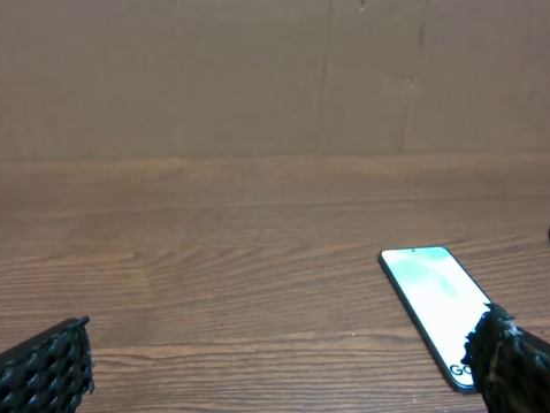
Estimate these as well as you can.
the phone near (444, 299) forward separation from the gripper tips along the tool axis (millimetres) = 189
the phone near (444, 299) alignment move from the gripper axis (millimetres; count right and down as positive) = [+155, +146]
